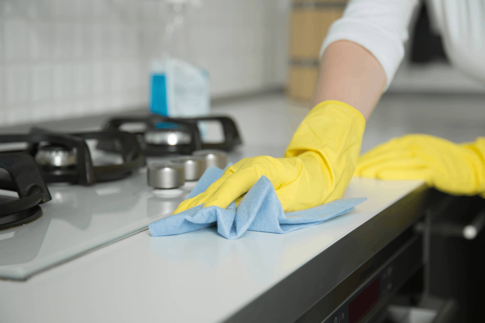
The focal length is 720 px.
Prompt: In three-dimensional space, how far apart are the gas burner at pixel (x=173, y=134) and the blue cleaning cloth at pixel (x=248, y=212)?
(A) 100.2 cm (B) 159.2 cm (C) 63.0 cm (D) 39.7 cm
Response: D

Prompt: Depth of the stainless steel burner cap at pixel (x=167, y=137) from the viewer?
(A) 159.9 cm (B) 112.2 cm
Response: B

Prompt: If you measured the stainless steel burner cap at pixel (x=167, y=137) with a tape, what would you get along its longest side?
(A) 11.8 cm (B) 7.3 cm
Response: B

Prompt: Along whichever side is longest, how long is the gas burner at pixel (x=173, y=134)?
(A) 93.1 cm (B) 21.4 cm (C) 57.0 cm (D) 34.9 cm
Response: B

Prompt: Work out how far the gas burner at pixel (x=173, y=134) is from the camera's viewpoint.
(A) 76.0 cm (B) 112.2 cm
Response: B

